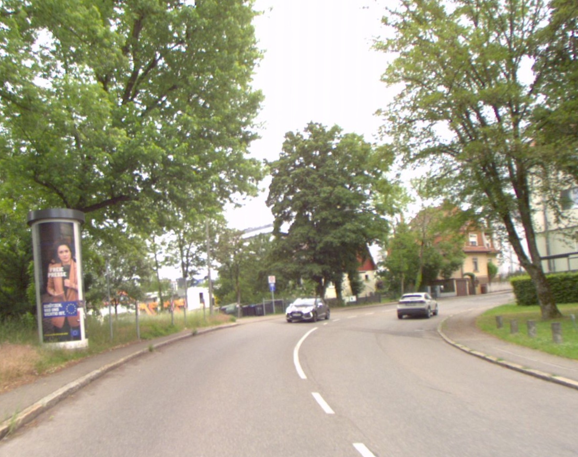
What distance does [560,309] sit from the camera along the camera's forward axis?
84.6 feet

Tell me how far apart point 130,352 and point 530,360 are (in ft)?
34.4

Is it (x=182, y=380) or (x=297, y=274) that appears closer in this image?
(x=182, y=380)

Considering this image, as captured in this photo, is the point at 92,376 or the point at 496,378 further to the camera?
the point at 496,378

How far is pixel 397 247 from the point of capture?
63.5 meters

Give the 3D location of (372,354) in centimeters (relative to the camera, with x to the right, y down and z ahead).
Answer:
(228, 362, 1387)

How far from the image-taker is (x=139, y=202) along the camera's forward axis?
1468 cm

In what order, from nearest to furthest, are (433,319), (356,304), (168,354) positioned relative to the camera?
(168,354) < (433,319) < (356,304)

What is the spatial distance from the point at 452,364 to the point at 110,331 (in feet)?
35.6

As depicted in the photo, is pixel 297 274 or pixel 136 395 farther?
pixel 297 274

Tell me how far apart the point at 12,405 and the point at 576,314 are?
72.1 ft

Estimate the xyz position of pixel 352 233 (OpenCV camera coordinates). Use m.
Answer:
(4.67, 0.58, 40.24)

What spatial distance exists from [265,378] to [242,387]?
104 centimetres

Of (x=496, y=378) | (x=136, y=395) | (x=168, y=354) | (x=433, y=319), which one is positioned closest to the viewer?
(x=136, y=395)

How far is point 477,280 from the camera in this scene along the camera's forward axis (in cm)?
6052

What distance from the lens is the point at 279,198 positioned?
45.1 meters

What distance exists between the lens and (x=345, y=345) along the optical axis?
53.3 ft

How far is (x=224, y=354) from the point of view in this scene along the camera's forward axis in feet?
45.0

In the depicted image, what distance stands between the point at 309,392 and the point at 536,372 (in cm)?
508

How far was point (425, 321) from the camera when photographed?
26544 mm

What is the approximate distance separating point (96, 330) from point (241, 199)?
6812 mm

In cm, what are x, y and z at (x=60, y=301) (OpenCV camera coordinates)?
(-630, 192, 1204)

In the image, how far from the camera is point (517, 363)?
1174 cm
